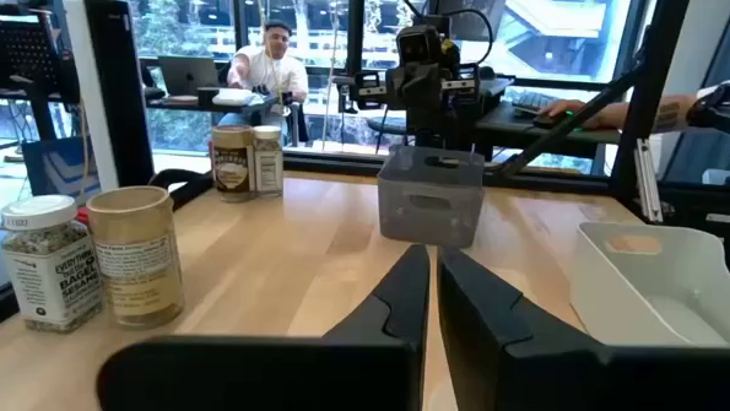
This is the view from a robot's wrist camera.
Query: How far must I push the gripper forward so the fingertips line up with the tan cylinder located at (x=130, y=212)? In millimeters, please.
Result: 182 millimeters
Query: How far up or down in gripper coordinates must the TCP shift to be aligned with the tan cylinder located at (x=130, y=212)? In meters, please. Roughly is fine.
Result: 0.06 meters down
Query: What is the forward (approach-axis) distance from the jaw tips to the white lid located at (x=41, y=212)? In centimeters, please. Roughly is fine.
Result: 18 centimeters
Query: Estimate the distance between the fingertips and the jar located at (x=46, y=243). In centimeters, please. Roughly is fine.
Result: 34 centimeters
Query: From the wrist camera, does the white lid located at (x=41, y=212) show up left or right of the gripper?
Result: left
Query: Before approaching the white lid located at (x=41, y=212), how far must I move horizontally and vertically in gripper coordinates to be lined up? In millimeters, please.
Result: 272 millimeters left, 60 millimeters down
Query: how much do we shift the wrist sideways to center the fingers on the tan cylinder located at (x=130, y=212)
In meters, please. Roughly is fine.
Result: 0.21 meters left
